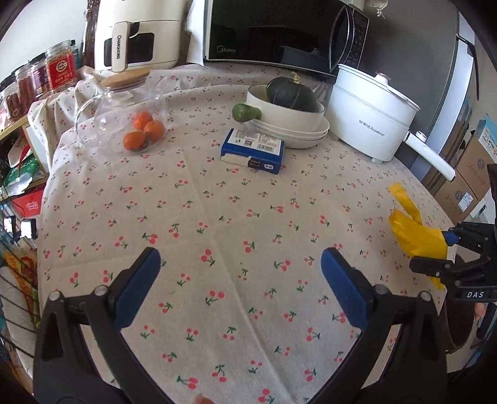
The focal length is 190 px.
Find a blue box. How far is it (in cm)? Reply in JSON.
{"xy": [253, 151], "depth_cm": 26.0}
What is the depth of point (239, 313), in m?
0.14
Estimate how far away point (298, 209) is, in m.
0.23
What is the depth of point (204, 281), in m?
0.16
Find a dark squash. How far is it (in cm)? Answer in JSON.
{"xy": [292, 93], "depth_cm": 27.3}
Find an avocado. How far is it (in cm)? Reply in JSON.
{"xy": [245, 112], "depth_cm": 25.3}
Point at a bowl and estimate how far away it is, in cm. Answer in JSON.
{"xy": [288, 116], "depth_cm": 26.2}
